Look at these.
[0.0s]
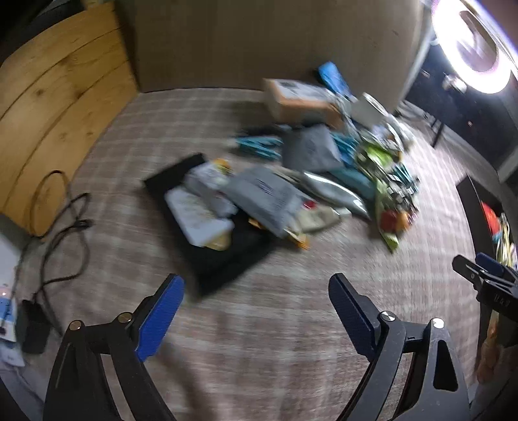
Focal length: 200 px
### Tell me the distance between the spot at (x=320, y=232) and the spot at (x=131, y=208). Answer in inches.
7.7 inches.

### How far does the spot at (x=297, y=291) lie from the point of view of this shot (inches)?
6.2 inches.

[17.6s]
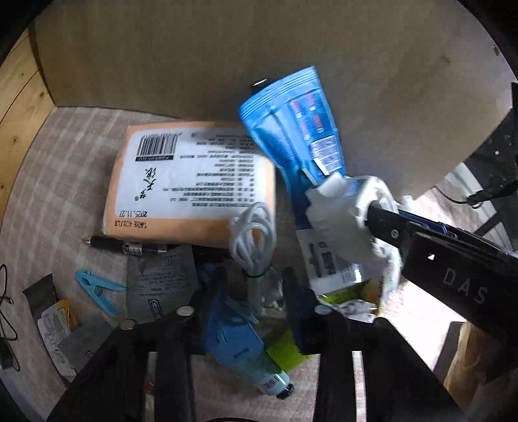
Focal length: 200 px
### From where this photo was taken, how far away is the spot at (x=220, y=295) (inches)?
3.7 inches.

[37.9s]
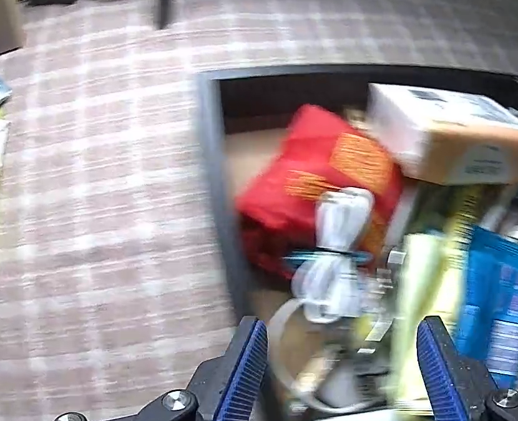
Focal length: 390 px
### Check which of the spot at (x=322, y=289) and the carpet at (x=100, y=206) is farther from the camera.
The carpet at (x=100, y=206).

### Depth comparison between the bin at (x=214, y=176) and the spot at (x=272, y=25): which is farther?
The spot at (x=272, y=25).

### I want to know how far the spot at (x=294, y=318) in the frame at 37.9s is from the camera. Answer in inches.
8.7 inches.

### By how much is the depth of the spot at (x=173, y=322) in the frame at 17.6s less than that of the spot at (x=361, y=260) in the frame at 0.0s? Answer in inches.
4.2 inches.

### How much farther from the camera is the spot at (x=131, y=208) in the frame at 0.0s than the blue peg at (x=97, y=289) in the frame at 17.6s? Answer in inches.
2.8 inches.

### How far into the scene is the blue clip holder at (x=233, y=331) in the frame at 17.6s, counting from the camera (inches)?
3.9 inches.

